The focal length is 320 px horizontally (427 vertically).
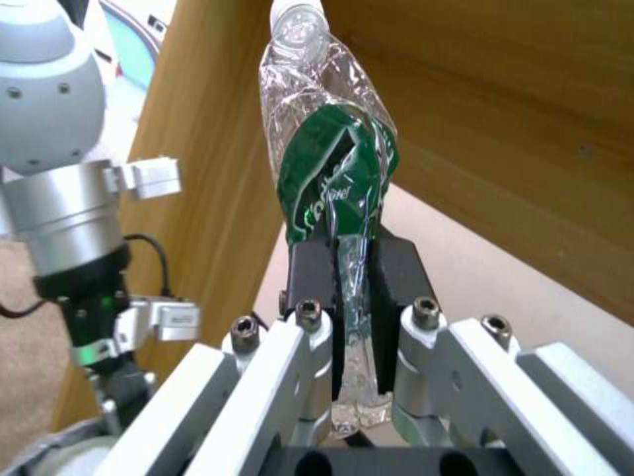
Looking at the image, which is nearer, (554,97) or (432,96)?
(554,97)

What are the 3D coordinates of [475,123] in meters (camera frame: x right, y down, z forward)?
(0.277, -0.151, 0.557)

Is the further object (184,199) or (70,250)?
(184,199)

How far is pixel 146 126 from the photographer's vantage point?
0.44 m

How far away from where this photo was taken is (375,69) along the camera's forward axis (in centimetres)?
64.7

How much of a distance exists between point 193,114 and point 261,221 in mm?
247

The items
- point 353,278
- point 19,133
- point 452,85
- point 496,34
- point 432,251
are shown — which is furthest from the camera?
point 432,251

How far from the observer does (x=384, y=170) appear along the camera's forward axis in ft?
0.39

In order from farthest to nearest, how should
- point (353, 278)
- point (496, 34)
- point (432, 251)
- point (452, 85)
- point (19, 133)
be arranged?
point (432, 251), point (452, 85), point (496, 34), point (19, 133), point (353, 278)

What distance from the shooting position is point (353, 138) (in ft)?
0.37

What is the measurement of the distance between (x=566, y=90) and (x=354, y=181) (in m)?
0.47

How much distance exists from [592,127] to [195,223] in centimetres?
62.0

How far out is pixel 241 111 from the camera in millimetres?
561

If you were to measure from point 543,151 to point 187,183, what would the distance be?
574 mm

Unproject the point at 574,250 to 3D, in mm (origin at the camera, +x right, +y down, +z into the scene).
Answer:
(408, 13, 502)

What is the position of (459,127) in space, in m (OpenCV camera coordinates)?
(0.256, -0.151, 0.575)

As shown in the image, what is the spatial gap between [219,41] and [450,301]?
0.62 meters

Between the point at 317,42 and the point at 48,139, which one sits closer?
the point at 317,42

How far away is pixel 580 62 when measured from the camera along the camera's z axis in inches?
15.31

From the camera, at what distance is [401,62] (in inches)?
23.63

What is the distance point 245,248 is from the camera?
27.12 inches

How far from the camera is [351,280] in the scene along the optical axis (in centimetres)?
11.8

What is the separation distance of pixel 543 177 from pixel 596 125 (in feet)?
0.29
